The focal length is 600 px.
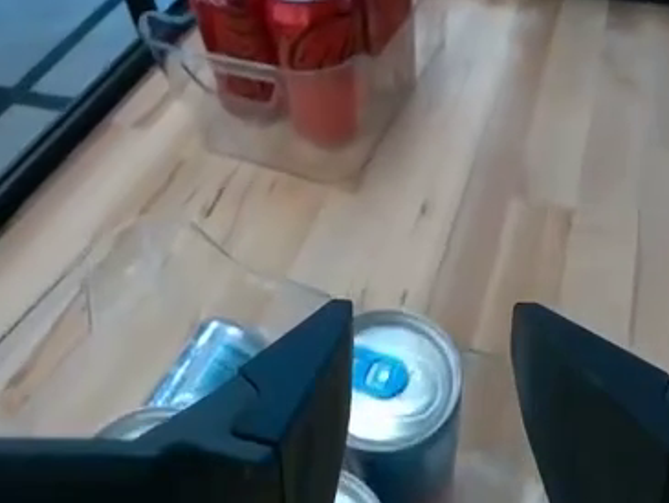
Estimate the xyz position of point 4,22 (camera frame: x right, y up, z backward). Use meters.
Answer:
(-1.308, 0.910, -2.416)

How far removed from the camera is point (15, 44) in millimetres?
2297

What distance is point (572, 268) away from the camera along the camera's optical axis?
0.378 m

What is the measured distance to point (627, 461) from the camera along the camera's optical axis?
6.5 centimetres

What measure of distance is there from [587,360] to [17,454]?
0.067 meters

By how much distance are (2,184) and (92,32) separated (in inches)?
82.56

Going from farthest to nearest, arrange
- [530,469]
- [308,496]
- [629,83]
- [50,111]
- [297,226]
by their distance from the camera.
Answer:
[50,111] → [629,83] → [297,226] → [530,469] → [308,496]

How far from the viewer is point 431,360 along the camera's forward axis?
20.0cm

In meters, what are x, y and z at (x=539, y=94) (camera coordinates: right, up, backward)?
(0.175, 0.134, -0.489)

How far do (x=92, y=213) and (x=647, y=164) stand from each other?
0.420 meters

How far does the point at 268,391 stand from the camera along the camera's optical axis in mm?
72

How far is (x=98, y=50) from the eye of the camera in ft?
7.250

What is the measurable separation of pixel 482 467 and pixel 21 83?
2.278 m

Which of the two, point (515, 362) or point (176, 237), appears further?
point (176, 237)

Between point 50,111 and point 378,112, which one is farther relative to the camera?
point 50,111

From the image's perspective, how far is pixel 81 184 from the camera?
1.584ft

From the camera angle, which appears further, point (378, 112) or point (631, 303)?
point (378, 112)

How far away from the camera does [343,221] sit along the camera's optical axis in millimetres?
428

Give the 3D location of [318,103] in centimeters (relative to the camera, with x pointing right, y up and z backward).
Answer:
(-1.1, 10.2, -40.9)

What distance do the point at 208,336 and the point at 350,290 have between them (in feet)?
0.355

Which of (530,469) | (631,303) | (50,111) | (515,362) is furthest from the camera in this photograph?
(50,111)

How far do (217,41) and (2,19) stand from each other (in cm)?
246.8

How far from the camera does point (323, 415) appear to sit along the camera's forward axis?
0.079 meters
